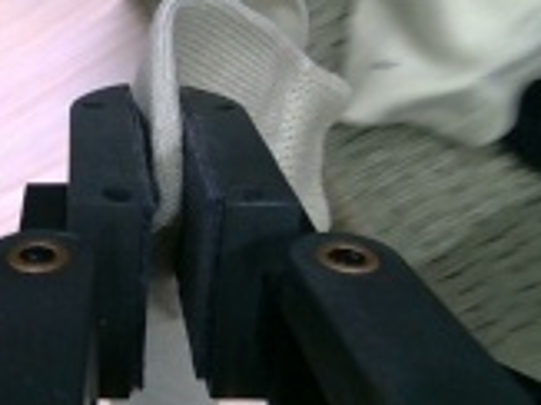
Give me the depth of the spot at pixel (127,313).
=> 8.7 centimeters
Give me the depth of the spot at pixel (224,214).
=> 8.5 centimeters
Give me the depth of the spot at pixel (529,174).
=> 39.0 centimeters
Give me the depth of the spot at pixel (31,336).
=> 6.3 centimeters
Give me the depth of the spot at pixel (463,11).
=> 34.3 centimeters
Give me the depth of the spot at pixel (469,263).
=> 38.0 centimeters
